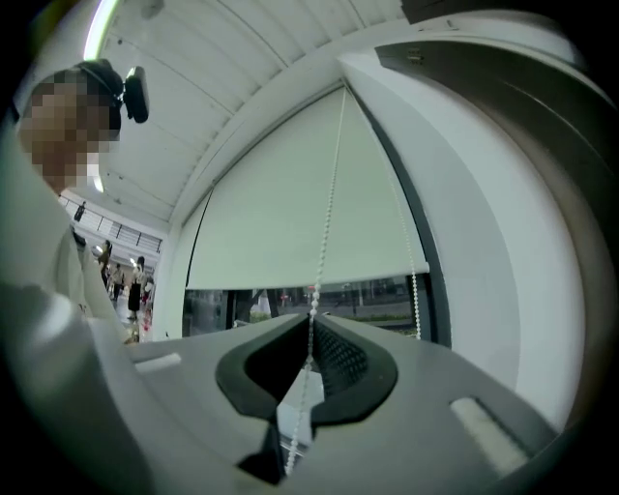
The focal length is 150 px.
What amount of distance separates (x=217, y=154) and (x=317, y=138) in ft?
4.30

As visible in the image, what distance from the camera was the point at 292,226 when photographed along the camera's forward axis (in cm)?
54.5

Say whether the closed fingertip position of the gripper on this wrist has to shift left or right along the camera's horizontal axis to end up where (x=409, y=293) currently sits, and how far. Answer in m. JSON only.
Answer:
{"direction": "right", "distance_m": 0.263}

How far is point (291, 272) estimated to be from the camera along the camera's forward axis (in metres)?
0.48

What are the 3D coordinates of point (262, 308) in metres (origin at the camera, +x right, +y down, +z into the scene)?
(-0.232, 0.290, 0.611)

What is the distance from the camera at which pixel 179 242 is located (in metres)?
2.06

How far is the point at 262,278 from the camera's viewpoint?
55.1 cm

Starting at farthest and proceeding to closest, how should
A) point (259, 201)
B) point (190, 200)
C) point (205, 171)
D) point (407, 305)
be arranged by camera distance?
point (190, 200) > point (205, 171) > point (259, 201) > point (407, 305)

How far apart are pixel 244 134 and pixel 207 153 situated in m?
0.62

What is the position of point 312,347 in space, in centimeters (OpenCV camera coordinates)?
(-0.1, 7.7, 9.6)

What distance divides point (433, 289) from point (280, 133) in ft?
3.98

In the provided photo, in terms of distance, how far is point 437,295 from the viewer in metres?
0.26

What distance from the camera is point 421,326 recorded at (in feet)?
0.90

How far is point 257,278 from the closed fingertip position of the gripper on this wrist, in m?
0.52

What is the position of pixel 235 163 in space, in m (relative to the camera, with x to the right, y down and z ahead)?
(-0.802, -0.830, 1.281)

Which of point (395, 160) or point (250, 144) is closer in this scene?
point (395, 160)

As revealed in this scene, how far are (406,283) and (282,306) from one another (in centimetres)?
45.2

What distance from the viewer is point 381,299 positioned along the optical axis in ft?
1.24

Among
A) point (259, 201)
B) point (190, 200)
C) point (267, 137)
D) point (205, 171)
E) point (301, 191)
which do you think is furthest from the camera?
point (190, 200)

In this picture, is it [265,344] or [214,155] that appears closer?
[265,344]

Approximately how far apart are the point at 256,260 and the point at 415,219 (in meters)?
0.59

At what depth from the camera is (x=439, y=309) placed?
9.62 inches

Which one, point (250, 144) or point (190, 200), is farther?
point (190, 200)

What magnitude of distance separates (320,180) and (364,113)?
1.295ft

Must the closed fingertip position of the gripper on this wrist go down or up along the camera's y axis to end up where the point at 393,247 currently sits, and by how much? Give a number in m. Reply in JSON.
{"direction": "up", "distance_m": 0.045}

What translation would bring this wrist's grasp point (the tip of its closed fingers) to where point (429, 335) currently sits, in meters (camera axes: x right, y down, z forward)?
(0.279, 0.161, 0.149)

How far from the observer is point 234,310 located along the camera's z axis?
673 mm
